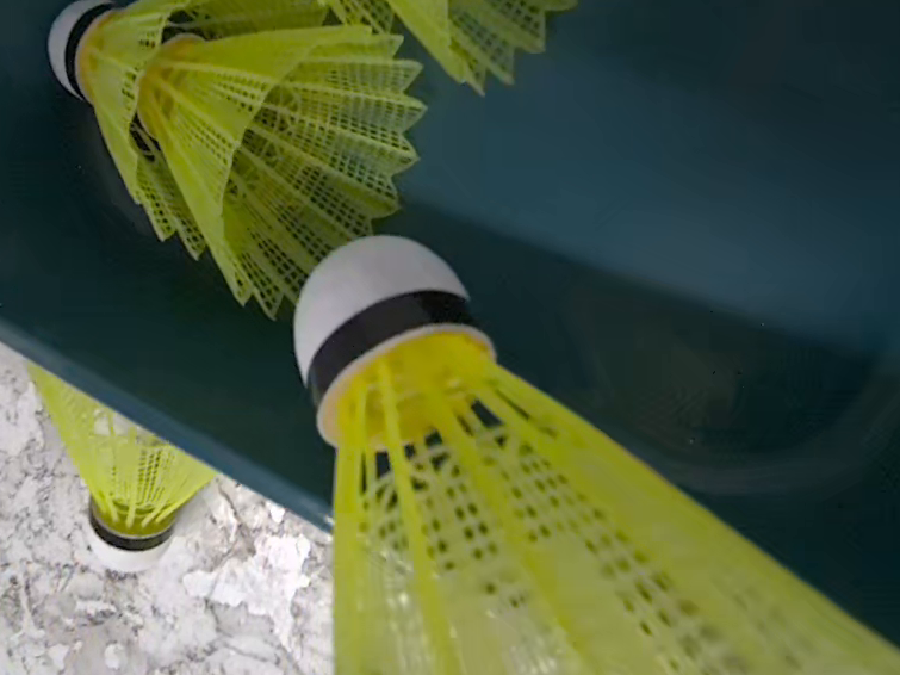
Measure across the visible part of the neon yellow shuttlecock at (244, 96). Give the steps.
Real span ≈ 5.9 cm
Edges: (133, 195), (330, 22)
Span in pixels = √((330 - 133)² + (195 - 22)²) = 262 px
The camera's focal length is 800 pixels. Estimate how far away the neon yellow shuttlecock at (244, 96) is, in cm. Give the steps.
Distance = focal length × real span / span in pixels = 800 × 5.9 / 262 = 18.0 cm
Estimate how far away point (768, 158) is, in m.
0.167
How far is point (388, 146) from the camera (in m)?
0.191
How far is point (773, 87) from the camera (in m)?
0.165
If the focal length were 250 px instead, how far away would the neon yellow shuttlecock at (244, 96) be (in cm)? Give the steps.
Distance = focal length × real span / span in pixels = 250 × 5.9 / 262 = 5.6 cm
